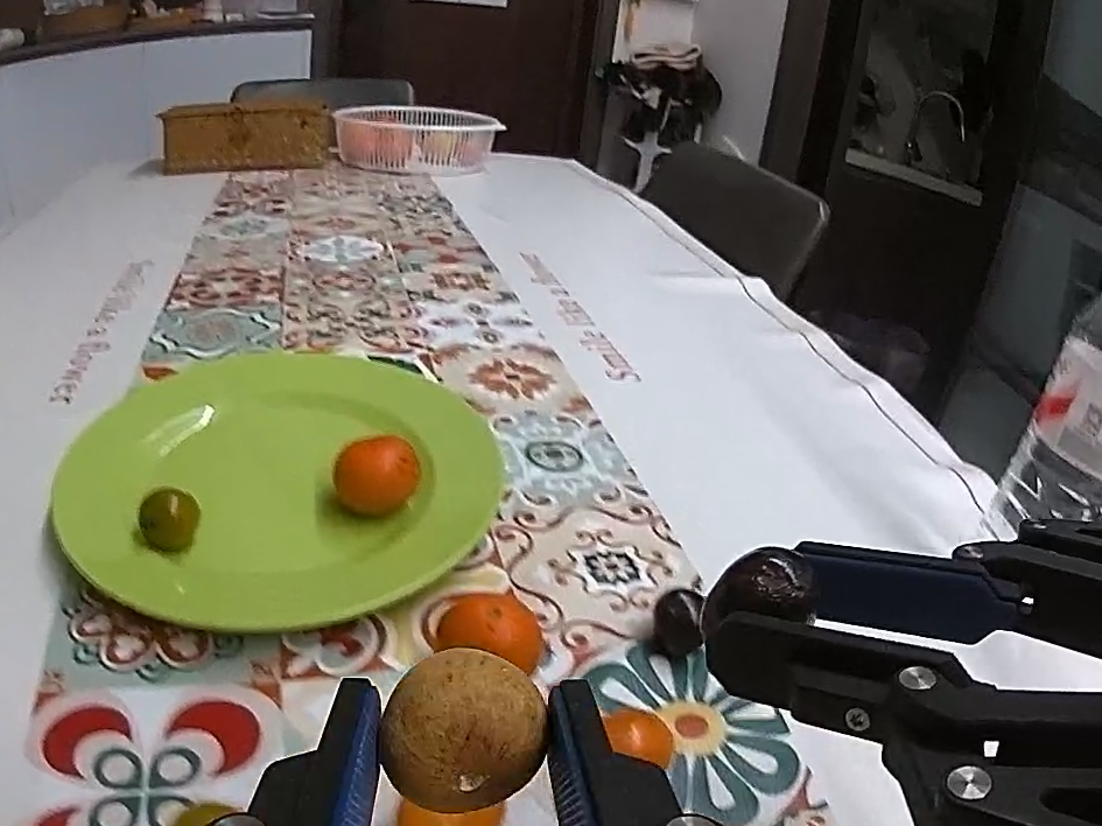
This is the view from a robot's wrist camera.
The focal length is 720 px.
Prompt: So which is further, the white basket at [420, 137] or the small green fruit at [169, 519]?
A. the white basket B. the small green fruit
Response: A.

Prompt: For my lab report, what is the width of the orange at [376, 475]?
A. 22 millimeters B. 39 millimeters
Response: B.

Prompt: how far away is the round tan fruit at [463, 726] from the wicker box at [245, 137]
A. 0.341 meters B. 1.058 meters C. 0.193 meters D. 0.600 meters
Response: B.

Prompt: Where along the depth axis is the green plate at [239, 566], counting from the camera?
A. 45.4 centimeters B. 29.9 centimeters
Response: B.

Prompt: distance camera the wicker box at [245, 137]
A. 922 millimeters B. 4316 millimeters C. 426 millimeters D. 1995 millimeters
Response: A.

